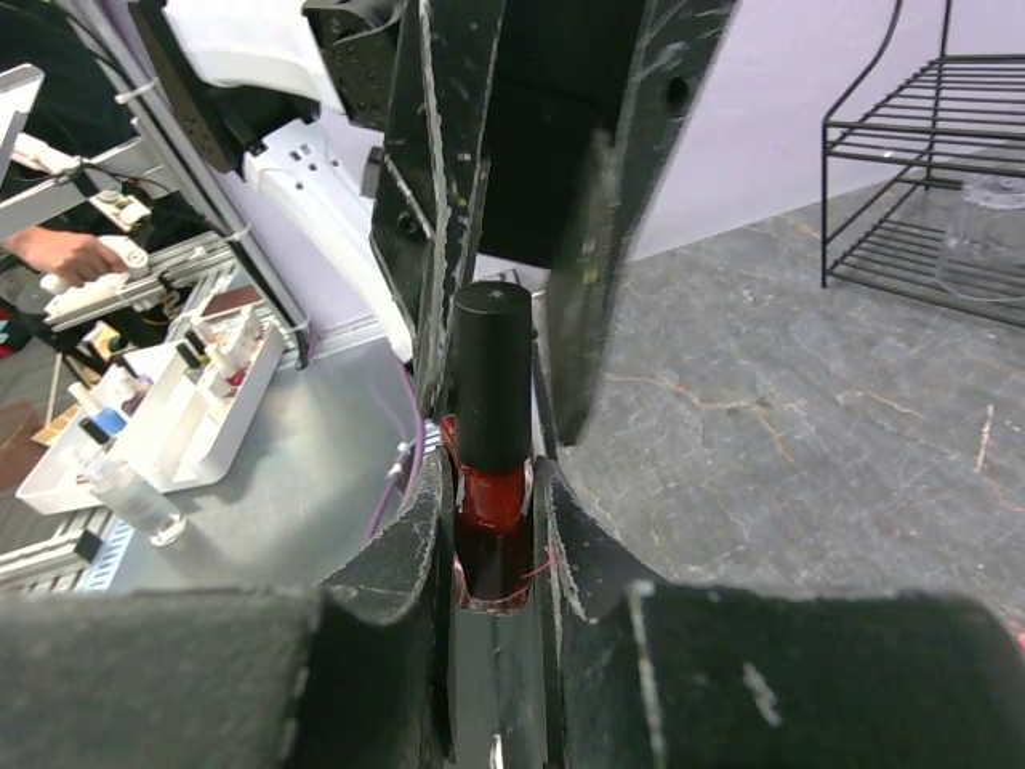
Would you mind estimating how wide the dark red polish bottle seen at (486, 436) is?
18 millimeters
